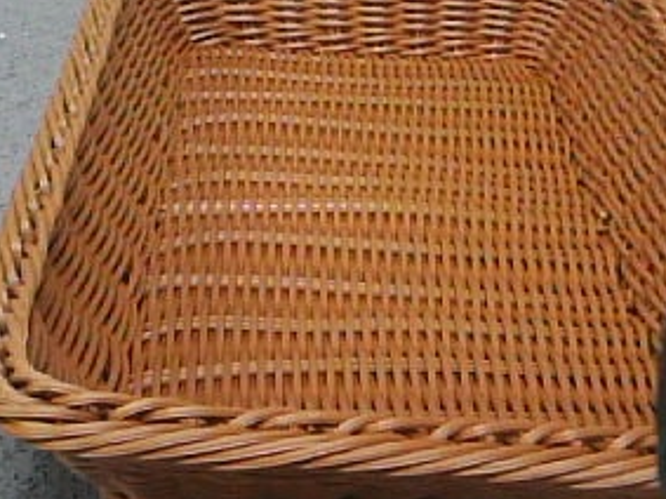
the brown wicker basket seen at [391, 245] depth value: 42 cm
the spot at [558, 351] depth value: 38 cm
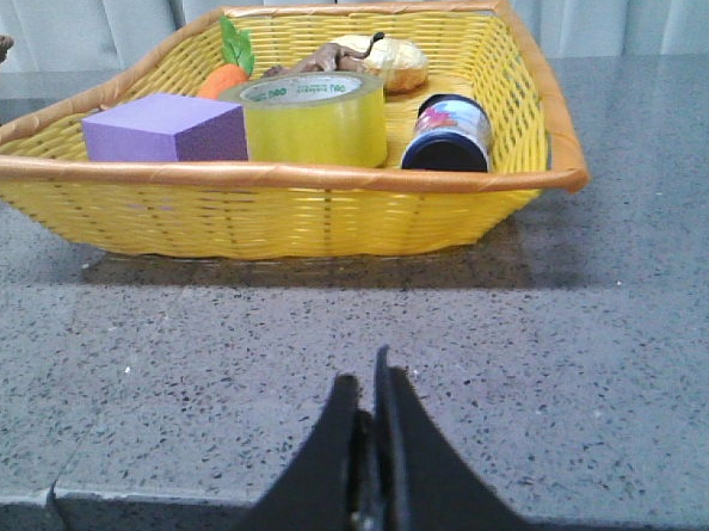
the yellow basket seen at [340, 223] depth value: 27 cm
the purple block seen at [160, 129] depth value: 29 cm
